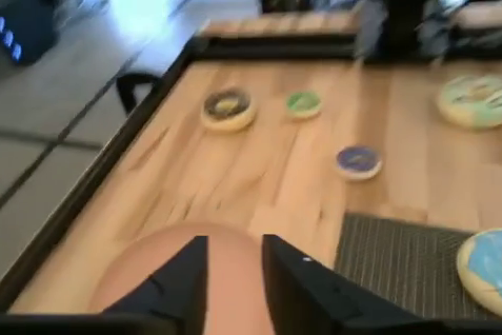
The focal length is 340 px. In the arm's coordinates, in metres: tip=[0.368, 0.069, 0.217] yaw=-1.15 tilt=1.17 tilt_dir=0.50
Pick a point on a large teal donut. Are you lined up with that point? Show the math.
Large teal donut: at (488, 262)
Spot straight below the gripper: below the picture
Offset right in the picture ≈ 0.188 m
Offset up in the picture ≈ 0.094 m
Picture right, in the arm's axes = (cos(yaw), sin(yaw)) = (cos(-1.15), sin(-1.15)) = (0.408, -0.913)
Picture up, in the arm's axes = (-sin(yaw), cos(yaw)) = (0.913, 0.408)
Move = offset right * picture right + offset up * picture up = 0.188 * (0.408, -0.913) + 0.094 * (0.913, 0.408) = (0.163, -0.133) m
Target = tip + move = (0.368, 0.069) + (0.163, -0.133) = (0.531, -0.064) m
Length of the move = sqrt(0.163^2 + (-0.133)^2) = 0.210 m
Lined up (within 0.02 m)? 0.210 >= 0.02, so no
